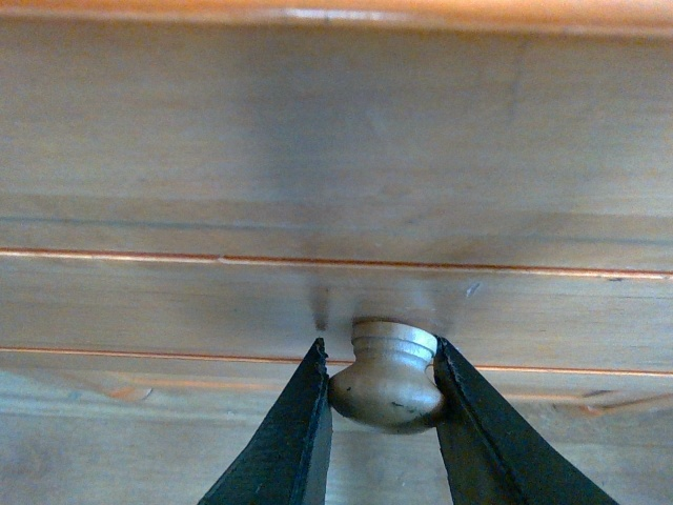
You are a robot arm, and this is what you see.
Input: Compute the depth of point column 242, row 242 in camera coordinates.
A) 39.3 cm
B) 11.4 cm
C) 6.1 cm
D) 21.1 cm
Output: C)
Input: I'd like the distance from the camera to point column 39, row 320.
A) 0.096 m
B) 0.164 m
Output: A)
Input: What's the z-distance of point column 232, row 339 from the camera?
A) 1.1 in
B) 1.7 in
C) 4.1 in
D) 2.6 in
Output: C)
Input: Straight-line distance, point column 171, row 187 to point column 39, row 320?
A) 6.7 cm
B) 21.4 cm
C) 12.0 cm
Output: A)
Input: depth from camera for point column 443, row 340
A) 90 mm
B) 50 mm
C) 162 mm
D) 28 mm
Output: A)
